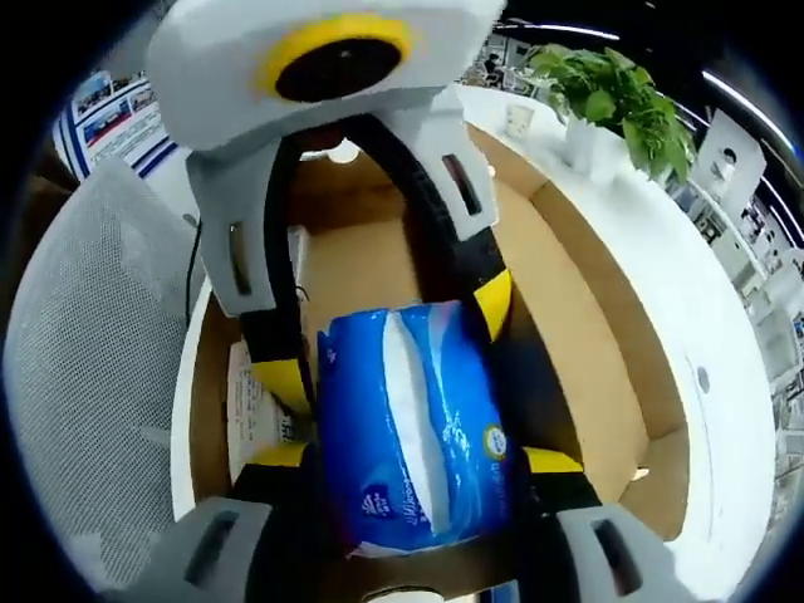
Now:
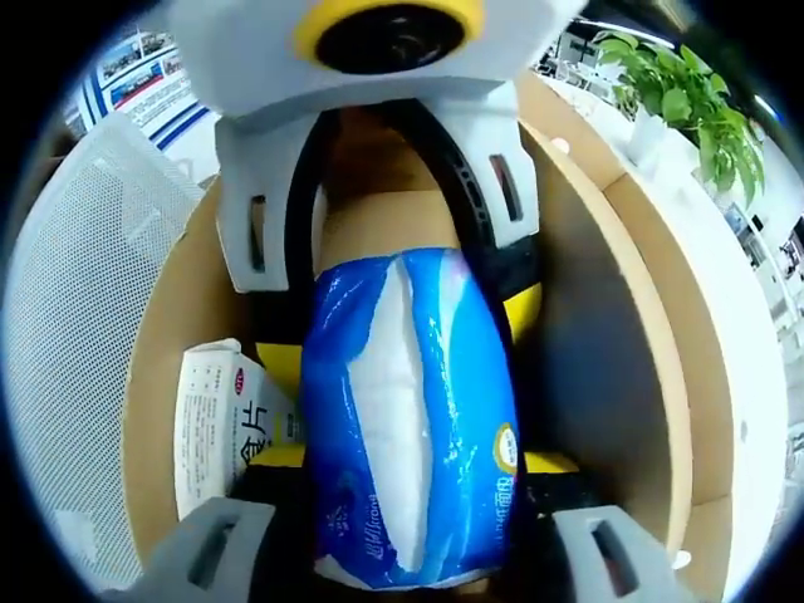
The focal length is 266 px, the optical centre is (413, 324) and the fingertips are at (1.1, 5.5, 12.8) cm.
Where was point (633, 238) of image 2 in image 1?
[559, 238]
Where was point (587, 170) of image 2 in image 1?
[513, 185]
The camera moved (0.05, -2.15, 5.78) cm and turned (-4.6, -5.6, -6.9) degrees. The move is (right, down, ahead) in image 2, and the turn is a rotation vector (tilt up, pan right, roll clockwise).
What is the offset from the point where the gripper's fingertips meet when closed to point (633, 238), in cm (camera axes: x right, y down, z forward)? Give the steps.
Match in image 1: (559, 238)
Lens distortion: too large to triangulate
Estimated depth ≈ 16.1 cm
Right of the camera ≈ 19.0 cm
Down from the camera ≈ -7.5 cm
Offset = (right, down, depth) − fingertips = (19.0, -7.5, 16.1) − (1.1, 5.5, 12.8) = (17.9, -13.0, 3.3) cm
Would the fingertips close on that exact spot? no
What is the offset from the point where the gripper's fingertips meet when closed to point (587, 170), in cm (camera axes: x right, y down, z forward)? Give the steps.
Match in image 1: (513, 185)
Lens distortion: too large to triangulate
Estimated depth ≈ 16.7 cm
Right of the camera ≈ 15.3 cm
Down from the camera ≈ -13.6 cm
Offset = (right, down, depth) − fingertips = (15.3, -13.6, 16.7) − (1.1, 5.5, 12.8) = (14.2, -19.1, 3.9) cm
Would the fingertips close on that exact spot? no
